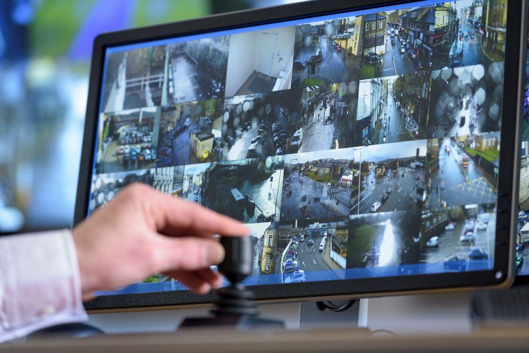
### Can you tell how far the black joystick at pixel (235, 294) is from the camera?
approximately 81.2 centimeters

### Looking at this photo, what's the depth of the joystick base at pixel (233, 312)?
approximately 79.4 centimeters

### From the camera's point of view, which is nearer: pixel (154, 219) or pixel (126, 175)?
pixel (154, 219)

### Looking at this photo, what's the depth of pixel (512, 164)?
approximately 93.5 centimeters

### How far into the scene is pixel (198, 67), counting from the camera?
approximately 117.4 centimeters

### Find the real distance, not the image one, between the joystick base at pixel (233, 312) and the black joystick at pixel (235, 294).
approximately 2.3 centimeters

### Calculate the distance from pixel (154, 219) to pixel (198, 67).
approximately 40.8 centimeters

